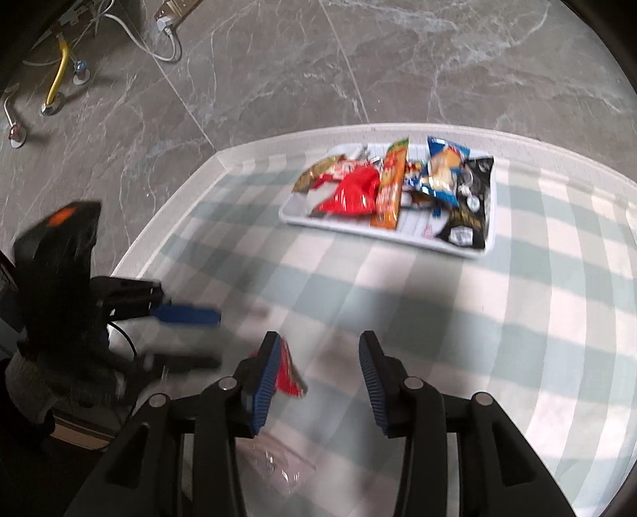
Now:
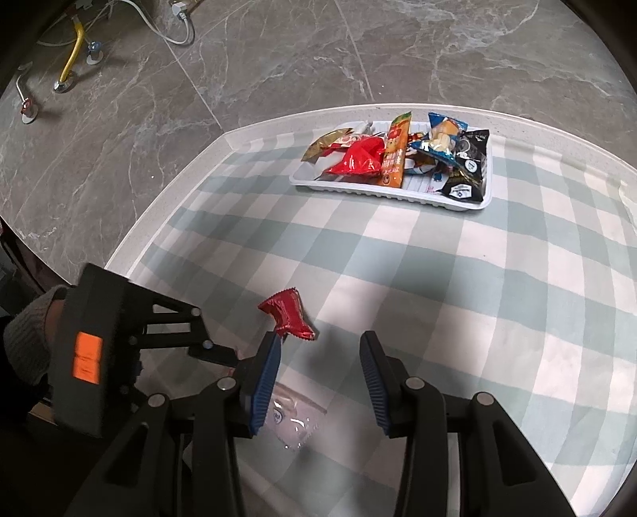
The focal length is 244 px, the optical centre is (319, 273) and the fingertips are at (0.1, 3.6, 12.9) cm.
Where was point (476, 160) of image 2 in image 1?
[479, 196]
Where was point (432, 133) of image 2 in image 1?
[432, 165]
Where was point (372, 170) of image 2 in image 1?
[364, 209]
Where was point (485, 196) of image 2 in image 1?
[488, 240]
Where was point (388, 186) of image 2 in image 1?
[382, 227]
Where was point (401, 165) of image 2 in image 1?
[397, 201]
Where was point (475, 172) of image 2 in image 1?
[478, 211]
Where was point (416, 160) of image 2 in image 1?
[413, 195]
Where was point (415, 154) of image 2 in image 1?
[412, 191]
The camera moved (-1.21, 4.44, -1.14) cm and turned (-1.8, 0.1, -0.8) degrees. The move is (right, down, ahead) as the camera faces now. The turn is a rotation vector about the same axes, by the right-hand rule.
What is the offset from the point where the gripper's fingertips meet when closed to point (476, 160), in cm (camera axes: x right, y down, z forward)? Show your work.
Match in image 1: (479, 196)
Lens distortion: too large to triangulate
Depth by eye ≈ 21.5 cm
Right of the camera ≈ 18.0 cm
Down from the camera ≈ -13.0 cm
Offset = (right, down, depth) - fingertips = (18.0, -13.0, 21.5) - (0.1, 3.6, 12.9) = (17.9, -16.6, 8.6) cm
Is that point where the fingertips would close? no
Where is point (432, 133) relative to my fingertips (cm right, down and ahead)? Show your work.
Match in image 1: (432, 165)
Lens distortion: too large to triangulate
Depth by eye ≈ 23.0 cm
Right of the camera ≈ 13.4 cm
Down from the camera ≈ -16.7 cm
Offset = (right, down, depth) - fingertips = (13.4, -16.7, 23.0) - (0.1, 3.6, 12.9) = (13.3, -20.3, 10.1) cm
Is that point where the fingertips would close? no
